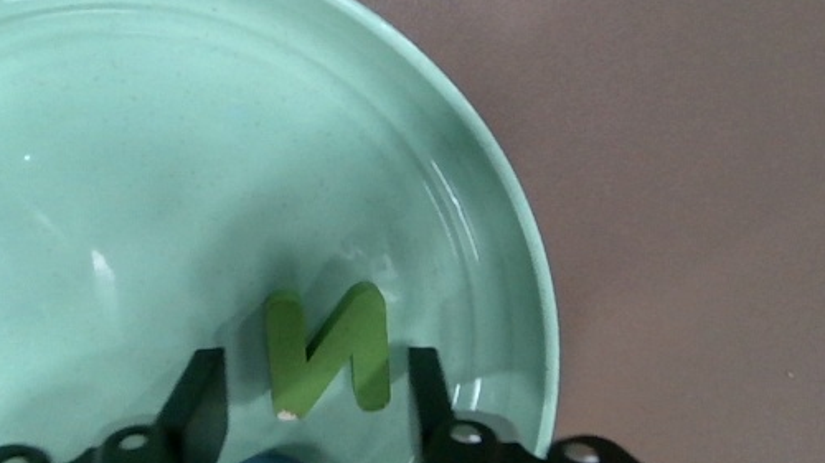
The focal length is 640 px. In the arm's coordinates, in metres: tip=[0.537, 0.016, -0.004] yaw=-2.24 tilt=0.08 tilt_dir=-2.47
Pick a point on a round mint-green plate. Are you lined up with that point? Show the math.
Round mint-green plate: at (124, 162)
Going straight down, the gripper lands at: (315, 379)
Offset right in the picture ~ -0.043 m
Offset up in the picture ~ 0.059 m
Picture right, in the arm's axes = (cos(yaw), sin(yaw)) = (cos(-2.24), sin(-2.24)) = (-0.620, -0.784)
Picture up, in the arm's axes = (-sin(yaw), cos(yaw)) = (0.784, -0.620)
Move = offset right * picture right + offset up * picture up = -0.043 * (-0.620, -0.784) + 0.059 * (0.784, -0.620) = (0.073, -0.003) m
Goal = tip + move = (0.537, 0.016) + (0.073, -0.003) = (0.610, 0.013) m
Length of the move = sqrt(0.073**2 + (-0.003)**2) = 0.073 m
Lined up (within 0.02 m)? 0.073 >= 0.02, so no
